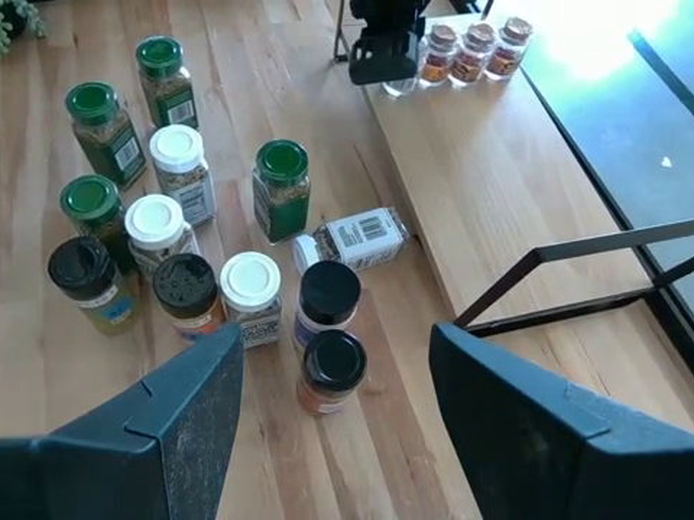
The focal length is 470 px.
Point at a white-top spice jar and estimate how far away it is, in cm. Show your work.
Location: (178, 153)
Edge pixels: (158, 181), (208, 168)
Span in pixels = √((208 - 158)² + (181 - 168)²) = 52 px
Actual span ≈ 4.6 cm
Distance = focal length · actual span / span in pixels = 470 · 4.6 / 52 = 41.6 cm
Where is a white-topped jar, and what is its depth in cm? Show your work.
Location: (162, 237)
Edge pixels: (130, 247), (183, 219)
Span in pixels = √((183 - 130)² + (247 - 219)²) = 60 px
Actual span ≈ 4.6 cm
Distance = focal length · actual span / span in pixels = 470 · 4.6 / 60 = 36.0 cm
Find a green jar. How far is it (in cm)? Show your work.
Location: (162, 71)
Edge pixels: (143, 88), (190, 79)
Span in pixels = √((190 - 143)² + (88 - 79)²) = 48 px
Actual span ≈ 4.8 cm
Distance = focal length · actual span / span in pixels = 470 · 4.8 / 48 = 47.0 cm
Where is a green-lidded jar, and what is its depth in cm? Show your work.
Location: (104, 130)
Edge pixels: (81, 83), (131, 184)
Span in pixels = √((131 - 81)² + (184 - 83)²) = 113 px
Actual span ≈ 11.2 cm
Distance = focal length · actual span / span in pixels = 470 · 11.2 / 113 = 46.6 cm
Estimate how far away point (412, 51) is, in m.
0.38
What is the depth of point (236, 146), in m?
0.54
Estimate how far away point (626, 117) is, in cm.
166.2
